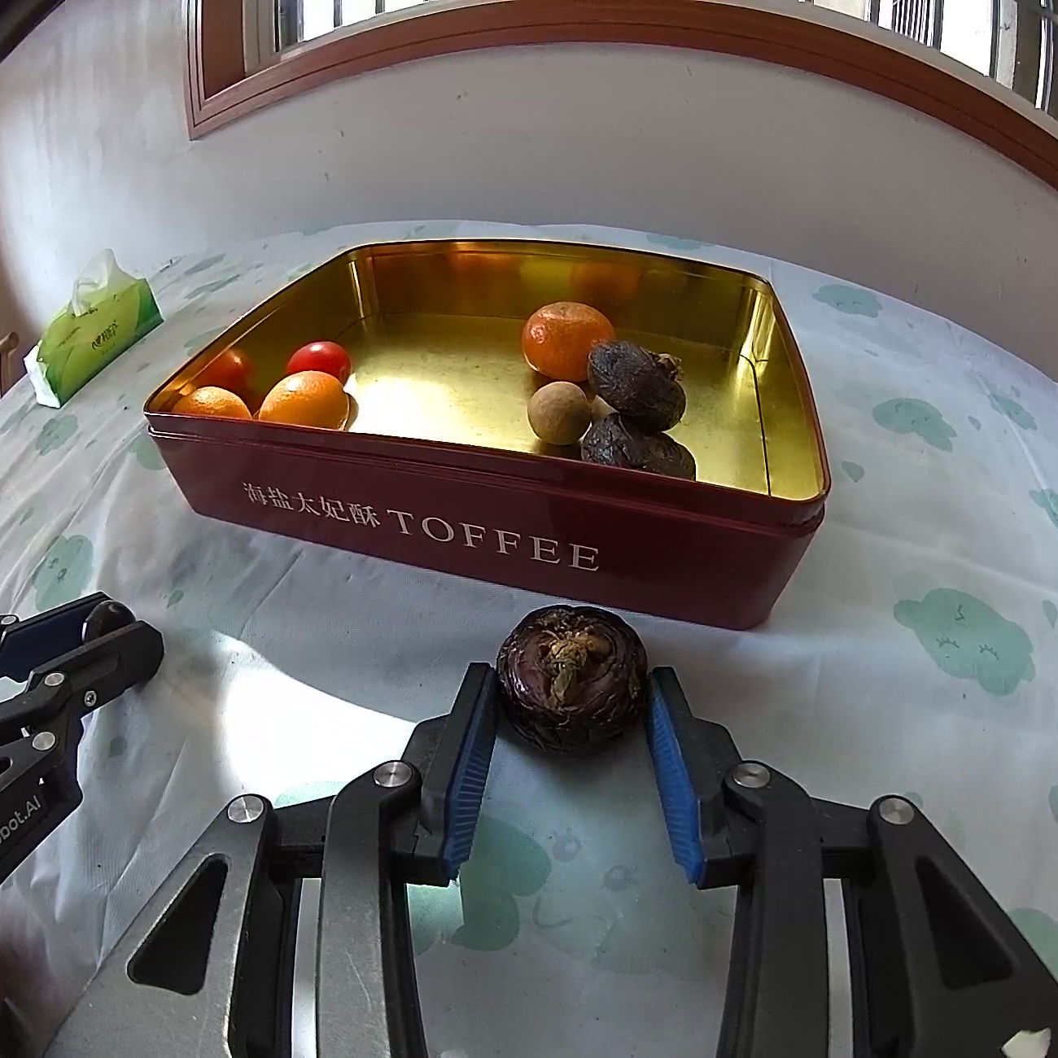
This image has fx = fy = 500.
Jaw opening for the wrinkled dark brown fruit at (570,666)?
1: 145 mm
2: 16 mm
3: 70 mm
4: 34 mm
4: 34 mm
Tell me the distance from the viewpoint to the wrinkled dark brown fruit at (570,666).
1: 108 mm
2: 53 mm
1: 108 mm
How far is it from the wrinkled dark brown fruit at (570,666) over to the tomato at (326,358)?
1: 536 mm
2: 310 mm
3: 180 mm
3: 180 mm
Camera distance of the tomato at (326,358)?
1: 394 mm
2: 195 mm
2: 195 mm
